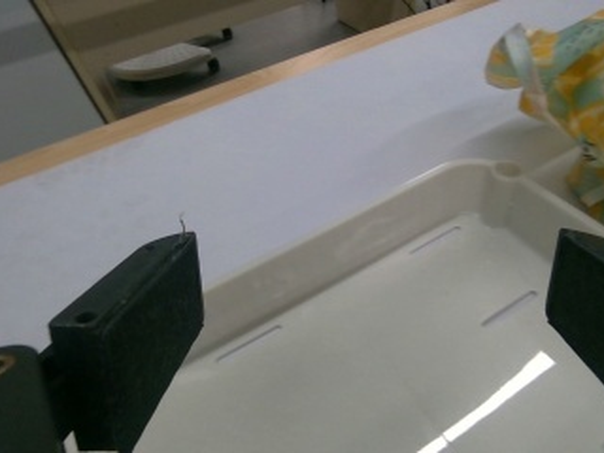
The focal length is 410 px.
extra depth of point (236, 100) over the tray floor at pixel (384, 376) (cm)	20.0
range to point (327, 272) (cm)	21.6
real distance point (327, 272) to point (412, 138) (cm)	14.0
